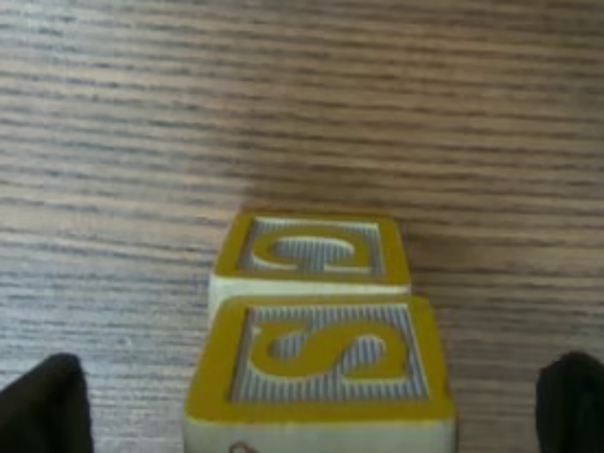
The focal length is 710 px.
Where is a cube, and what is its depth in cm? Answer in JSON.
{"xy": [320, 408], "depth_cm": 7.9}
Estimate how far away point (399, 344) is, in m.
0.090
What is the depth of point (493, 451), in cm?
14.3
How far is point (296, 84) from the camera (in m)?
0.127
